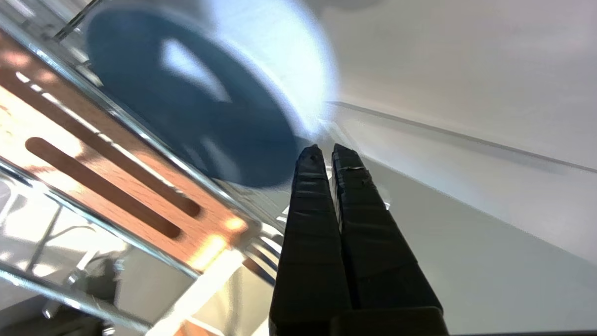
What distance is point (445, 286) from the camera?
0.21 meters

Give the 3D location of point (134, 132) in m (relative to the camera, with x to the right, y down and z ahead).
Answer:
(-0.078, -0.017, 0.153)

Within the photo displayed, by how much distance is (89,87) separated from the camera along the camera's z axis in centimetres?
14.2

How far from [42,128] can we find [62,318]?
0.66m

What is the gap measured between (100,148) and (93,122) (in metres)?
0.01

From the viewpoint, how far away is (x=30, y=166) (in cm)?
14.2

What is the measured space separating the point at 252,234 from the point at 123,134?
8.6 centimetres

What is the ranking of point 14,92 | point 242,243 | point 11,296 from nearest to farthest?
1. point 14,92
2. point 242,243
3. point 11,296

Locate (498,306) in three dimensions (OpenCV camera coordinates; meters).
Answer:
(0.118, 0.081, 0.184)

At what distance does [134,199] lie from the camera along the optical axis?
0.531ft

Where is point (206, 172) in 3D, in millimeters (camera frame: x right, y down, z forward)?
(-49, 2, 174)

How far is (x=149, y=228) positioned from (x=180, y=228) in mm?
15

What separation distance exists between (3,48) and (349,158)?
0.14 m

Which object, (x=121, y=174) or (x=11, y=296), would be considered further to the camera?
(x=11, y=296)

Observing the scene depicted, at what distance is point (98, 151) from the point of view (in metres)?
0.15

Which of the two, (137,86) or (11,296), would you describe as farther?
(11,296)

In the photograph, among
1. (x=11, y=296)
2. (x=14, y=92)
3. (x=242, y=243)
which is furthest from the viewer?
(x=11, y=296)

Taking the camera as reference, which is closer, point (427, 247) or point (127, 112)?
point (127, 112)

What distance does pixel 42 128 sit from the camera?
139mm

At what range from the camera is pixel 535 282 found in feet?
0.60

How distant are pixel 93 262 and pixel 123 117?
0.75m

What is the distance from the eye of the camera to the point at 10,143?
137 mm

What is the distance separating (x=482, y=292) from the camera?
0.19 meters
